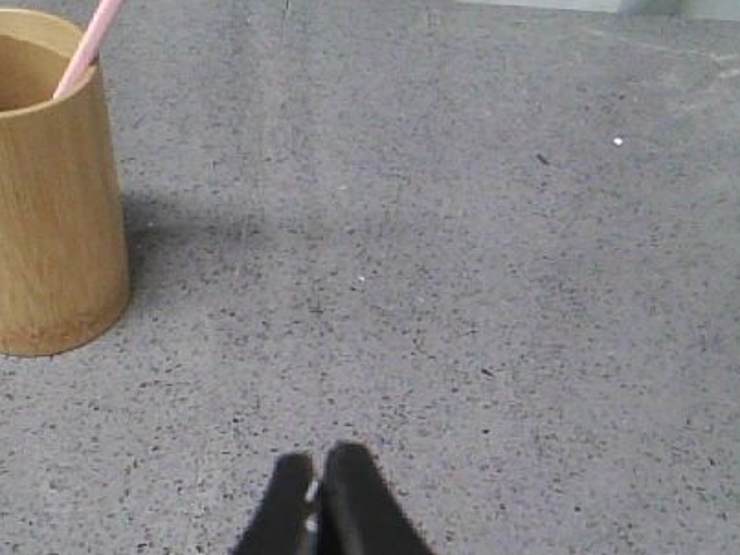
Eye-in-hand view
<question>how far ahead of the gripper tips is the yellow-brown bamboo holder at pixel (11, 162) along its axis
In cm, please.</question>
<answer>The yellow-brown bamboo holder at pixel (11, 162): 22.3 centimeters.</answer>
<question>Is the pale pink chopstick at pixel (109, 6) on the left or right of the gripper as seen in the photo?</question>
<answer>The answer is left.</answer>
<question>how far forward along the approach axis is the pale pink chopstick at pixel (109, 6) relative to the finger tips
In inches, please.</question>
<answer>The pale pink chopstick at pixel (109, 6): 9.6 inches.</answer>
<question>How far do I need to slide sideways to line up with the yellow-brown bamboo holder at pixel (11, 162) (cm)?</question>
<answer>11.5 centimeters left, roughly.</answer>
